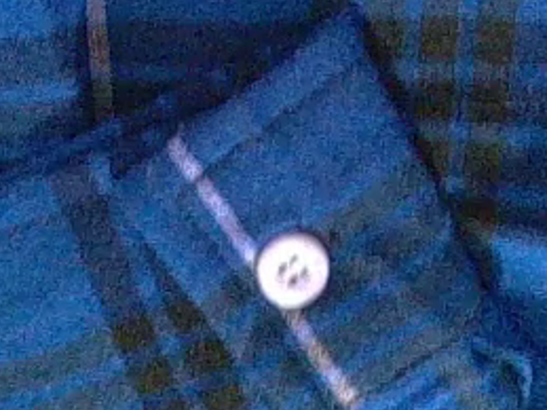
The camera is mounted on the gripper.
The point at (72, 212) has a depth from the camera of 141 mm.
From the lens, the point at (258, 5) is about 138 mm away.
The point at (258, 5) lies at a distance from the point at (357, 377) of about 68 mm.
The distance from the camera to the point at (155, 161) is 141 mm.
